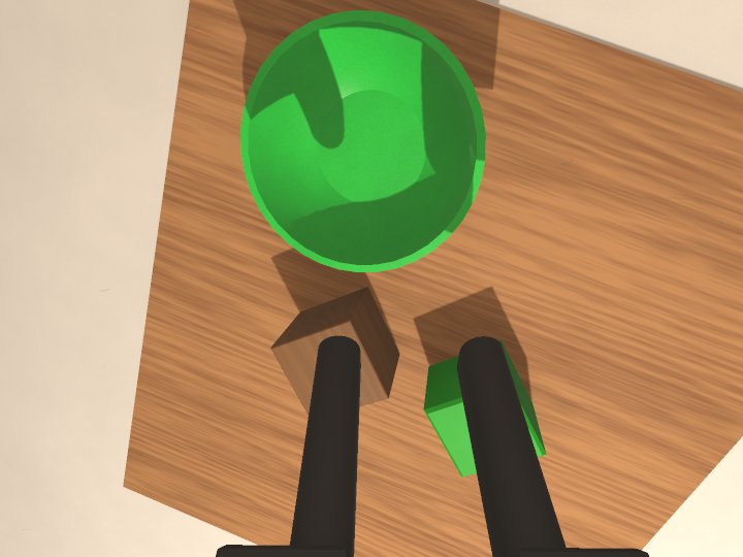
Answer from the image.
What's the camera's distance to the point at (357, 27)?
Relative to the camera, the point at (357, 27) sits at a depth of 0.142 m.
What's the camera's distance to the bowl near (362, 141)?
Relative to the camera, the bowl near (362, 141) sits at a depth of 0.175 m.
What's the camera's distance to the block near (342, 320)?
Relative to the camera, the block near (342, 320) sits at a depth of 0.170 m.
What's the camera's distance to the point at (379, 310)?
Relative to the camera, the point at (379, 310) sits at a depth of 0.203 m.
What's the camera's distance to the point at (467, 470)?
Relative to the camera, the point at (467, 470) sits at a depth of 0.181 m.
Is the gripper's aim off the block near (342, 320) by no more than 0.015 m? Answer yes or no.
No.
